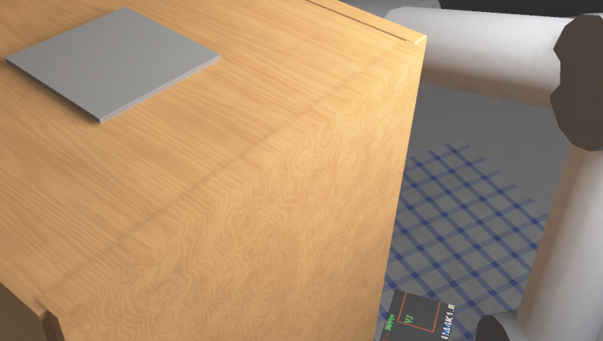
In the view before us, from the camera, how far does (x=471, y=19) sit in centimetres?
63.1

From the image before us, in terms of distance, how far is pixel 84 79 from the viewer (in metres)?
0.338

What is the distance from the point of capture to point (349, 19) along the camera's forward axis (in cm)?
40.1

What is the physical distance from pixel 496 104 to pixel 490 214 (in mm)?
1849

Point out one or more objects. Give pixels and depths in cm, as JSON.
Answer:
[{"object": "tile", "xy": [112, 62], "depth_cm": 35.0}]

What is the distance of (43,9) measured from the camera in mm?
397

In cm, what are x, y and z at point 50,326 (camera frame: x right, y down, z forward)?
(-9.0, 5.6, 23.9)

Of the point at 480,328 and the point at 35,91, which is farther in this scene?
the point at 480,328

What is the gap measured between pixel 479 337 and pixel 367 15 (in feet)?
1.535

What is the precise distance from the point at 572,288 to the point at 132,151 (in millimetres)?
457

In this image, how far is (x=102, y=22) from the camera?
38.2 cm

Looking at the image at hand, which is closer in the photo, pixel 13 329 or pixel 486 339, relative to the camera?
pixel 13 329

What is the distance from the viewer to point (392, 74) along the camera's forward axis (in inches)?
14.11

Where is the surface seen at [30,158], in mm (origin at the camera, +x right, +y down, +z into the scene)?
(-119, -5, 295)

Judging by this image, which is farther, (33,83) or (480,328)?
(480,328)

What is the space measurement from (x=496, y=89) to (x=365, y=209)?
0.829 feet

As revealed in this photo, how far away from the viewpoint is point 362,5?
0.730m

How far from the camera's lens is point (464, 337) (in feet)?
2.969
